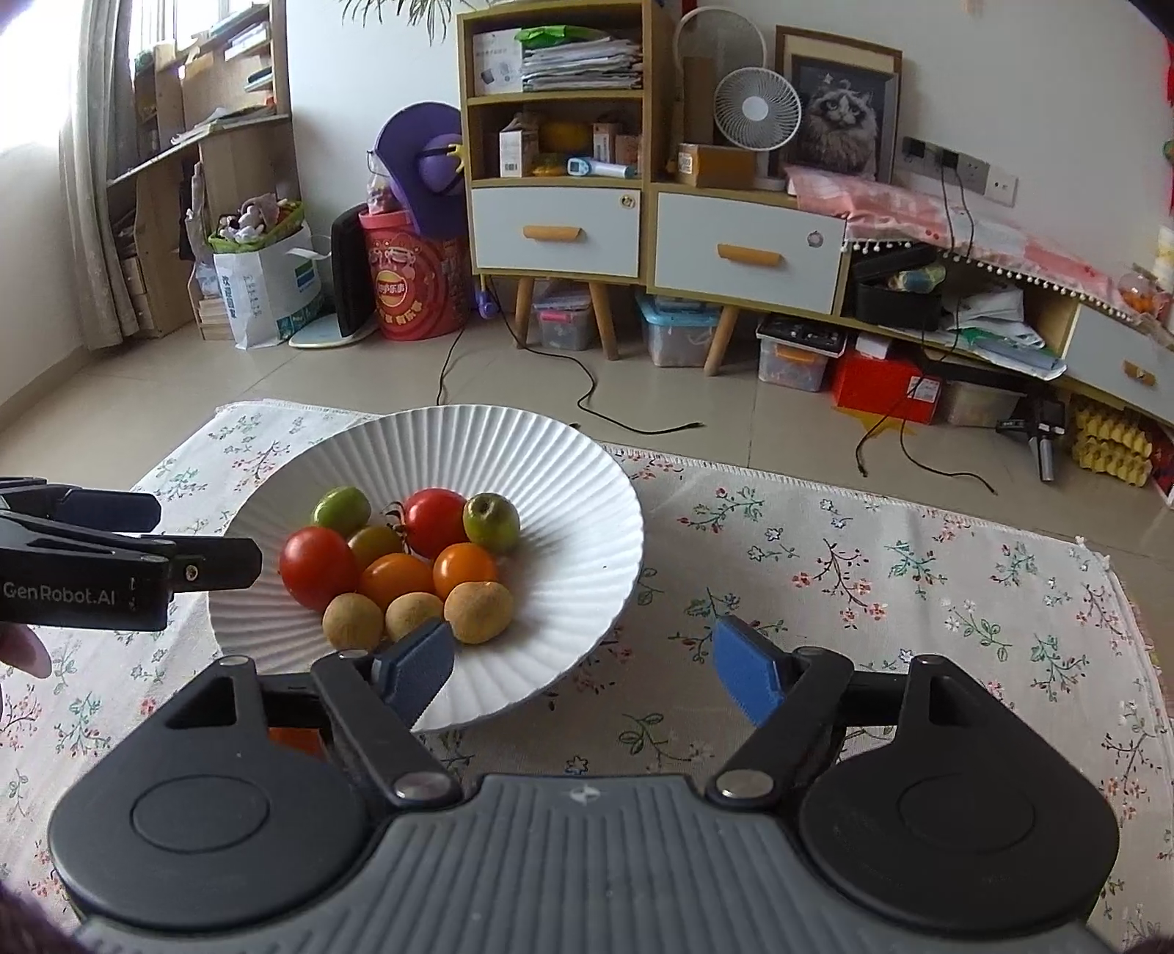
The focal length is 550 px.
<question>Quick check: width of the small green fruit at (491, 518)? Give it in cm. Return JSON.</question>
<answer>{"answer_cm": 2.6}</answer>
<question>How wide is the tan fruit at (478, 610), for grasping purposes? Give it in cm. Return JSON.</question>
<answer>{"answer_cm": 2.7}</answer>
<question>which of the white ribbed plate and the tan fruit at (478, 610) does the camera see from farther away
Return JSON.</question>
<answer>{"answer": "white ribbed plate"}</answer>
